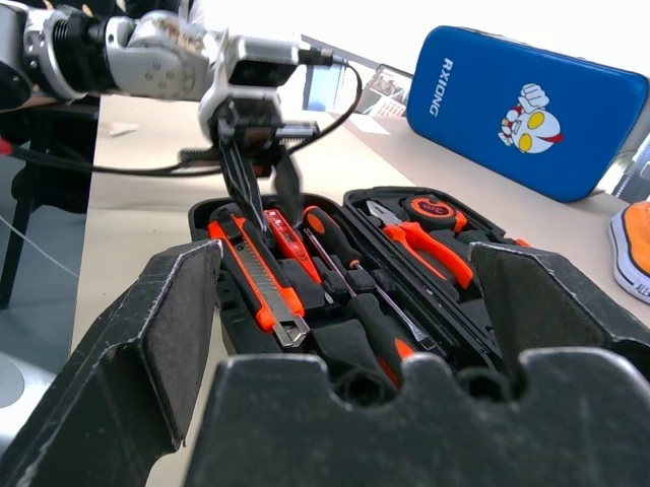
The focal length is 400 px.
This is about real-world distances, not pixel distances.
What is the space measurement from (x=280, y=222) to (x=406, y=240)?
11.6 cm

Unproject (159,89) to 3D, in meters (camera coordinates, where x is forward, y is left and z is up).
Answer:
(0.327, 0.133, 0.125)

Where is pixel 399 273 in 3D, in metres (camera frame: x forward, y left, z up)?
(0.307, -0.060, -0.025)

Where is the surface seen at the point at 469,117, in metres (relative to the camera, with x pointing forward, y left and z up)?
(0.668, -0.249, 0.208)

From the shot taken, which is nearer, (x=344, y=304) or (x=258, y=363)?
(x=258, y=363)

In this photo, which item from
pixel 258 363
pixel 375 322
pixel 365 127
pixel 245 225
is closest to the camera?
pixel 258 363

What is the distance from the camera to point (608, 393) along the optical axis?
4.5 cm

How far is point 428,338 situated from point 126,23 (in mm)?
325

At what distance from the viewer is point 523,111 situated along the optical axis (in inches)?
23.73

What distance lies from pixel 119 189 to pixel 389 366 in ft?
0.99

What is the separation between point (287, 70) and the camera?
0.26m

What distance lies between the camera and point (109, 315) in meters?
0.06

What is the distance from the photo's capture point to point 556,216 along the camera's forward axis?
0.54 meters

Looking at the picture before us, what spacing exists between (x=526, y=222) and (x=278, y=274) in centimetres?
37.2

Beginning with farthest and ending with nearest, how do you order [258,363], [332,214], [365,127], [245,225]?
[365,127], [332,214], [245,225], [258,363]

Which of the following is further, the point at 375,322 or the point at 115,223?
the point at 115,223

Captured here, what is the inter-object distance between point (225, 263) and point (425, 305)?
14.4 centimetres

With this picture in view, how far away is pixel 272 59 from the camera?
0.25 metres

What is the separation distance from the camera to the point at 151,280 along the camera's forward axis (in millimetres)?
69

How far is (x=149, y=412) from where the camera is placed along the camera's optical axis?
0.06 m

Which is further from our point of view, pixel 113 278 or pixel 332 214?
pixel 332 214

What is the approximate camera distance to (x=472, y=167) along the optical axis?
0.65 m

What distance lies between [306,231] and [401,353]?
5.87 inches
